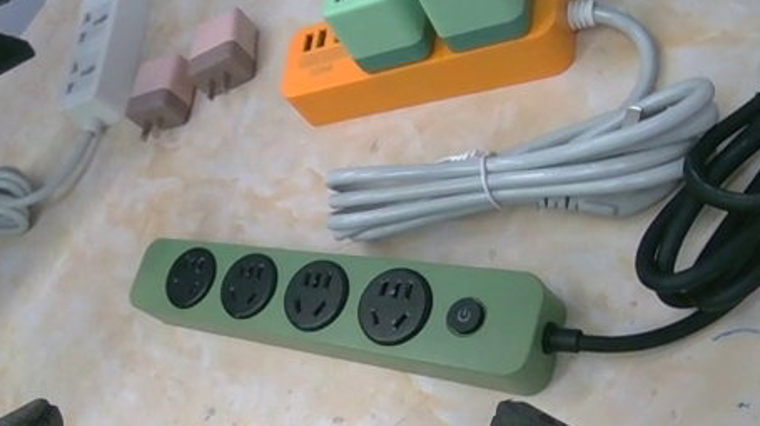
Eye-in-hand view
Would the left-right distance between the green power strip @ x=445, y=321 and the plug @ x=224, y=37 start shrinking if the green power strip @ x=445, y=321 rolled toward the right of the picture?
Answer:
No.
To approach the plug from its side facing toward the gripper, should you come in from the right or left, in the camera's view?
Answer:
Right.
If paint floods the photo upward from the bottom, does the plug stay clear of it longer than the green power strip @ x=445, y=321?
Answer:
Yes.
